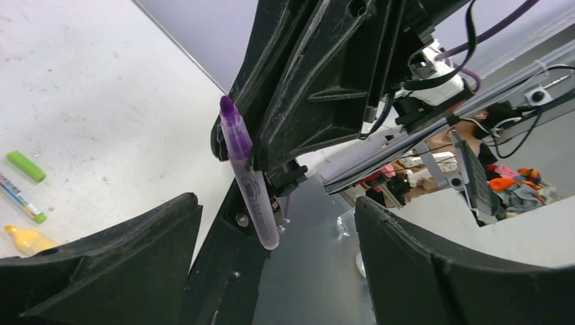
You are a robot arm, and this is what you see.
Prompt: If this photo were flipped vertically, would the thin grey-green pen at x=21, y=198 appear on the left or right side of the gripper?
Response: left

Prompt: If you listed the objects in the order a Hebrew reader scans a line, which comes first, the purple pen at x=247, y=179 or the thin grey-green pen at x=21, y=198?
Response: the purple pen

Prompt: For the slowest grab of the green cap at x=26, y=166, should the gripper parked at the left or right edge of the picture be used?
Response: right

Prompt: From the camera's perspective, is 'to the right of the purple pen at x=247, y=179' a wrong description of where the green cap at x=26, y=166 is?
Response: yes

Prompt: If this scene were split into depth-ordered layers for compositing, would the layer for the thin grey-green pen at x=21, y=198 sit below the layer for the purple pen at x=247, y=179?
Response: yes

Prompt: In a depth image where larger numbers mean farther from the camera, which would have the smaller value, the purple pen at x=247, y=179 or the green cap at x=26, y=166?
Response: the purple pen

